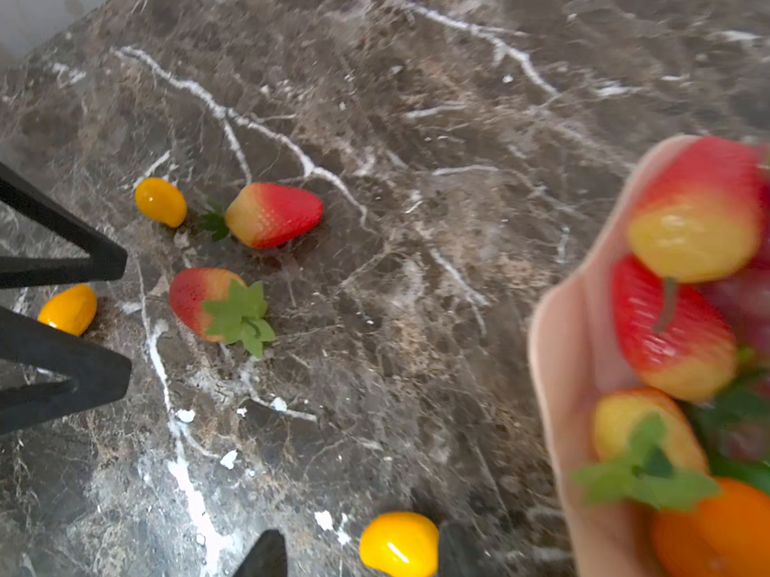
Query: how long the red-and-yellow strawberry at pixel x=697, y=213 in real life
Reply in plain English.
Result: 5.7cm end to end.
Query: The red strawberry at pixel x=271, y=213 is how far from the camera? Reply in plain English.
Result: I'd estimate 23.1cm.
Query: What's the distance between the red-and-yellow strawberry at pixel x=697, y=213 and the red strawberry at pixel x=271, y=213? Reply in plain English.
Result: About 20.2cm.
